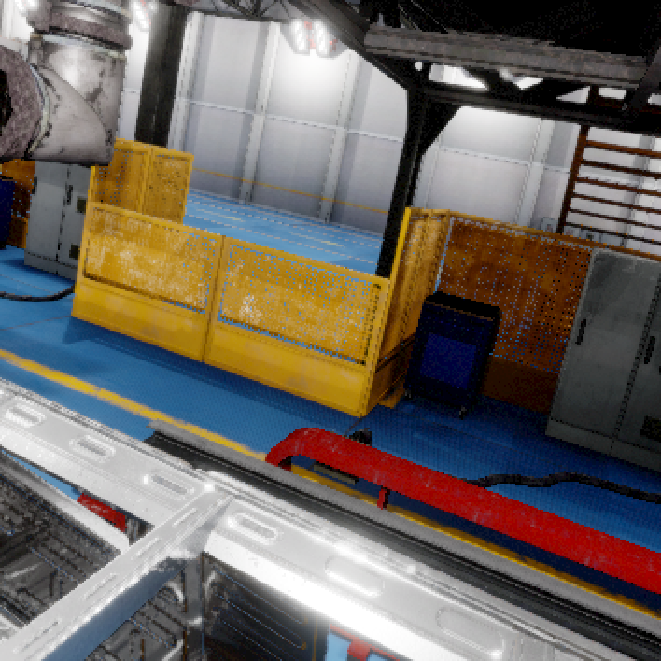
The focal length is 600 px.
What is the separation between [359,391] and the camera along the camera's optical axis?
6422 mm

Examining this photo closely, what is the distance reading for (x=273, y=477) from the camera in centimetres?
424

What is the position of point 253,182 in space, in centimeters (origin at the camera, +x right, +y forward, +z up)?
(-346, 2643, 682)

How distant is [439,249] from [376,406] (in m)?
2.33

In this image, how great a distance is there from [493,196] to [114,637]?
23.0 metres

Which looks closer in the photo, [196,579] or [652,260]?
[196,579]

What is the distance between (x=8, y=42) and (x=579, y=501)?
31210mm

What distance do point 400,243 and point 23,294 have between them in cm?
533

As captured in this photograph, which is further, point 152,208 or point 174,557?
point 152,208

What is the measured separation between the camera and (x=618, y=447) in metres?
6.75

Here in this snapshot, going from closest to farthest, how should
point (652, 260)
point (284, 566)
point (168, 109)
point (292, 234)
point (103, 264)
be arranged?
point (284, 566) → point (652, 260) → point (103, 264) → point (168, 109) → point (292, 234)

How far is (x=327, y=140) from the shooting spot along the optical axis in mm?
24824

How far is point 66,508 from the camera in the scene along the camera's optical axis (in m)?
1.72

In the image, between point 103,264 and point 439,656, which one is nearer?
point 439,656

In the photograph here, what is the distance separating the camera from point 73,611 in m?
0.91

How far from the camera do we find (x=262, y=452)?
533 centimetres

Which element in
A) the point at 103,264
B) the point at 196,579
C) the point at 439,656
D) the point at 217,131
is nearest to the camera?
the point at 439,656

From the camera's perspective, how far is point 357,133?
79.6 ft

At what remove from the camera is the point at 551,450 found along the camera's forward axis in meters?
6.62

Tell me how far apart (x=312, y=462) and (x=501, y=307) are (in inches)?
142

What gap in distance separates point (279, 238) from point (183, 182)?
9.36m

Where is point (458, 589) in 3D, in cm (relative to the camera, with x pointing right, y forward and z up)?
(22, 109, -44)

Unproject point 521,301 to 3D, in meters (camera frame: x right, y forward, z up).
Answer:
(2.45, 7.55, 0.41)
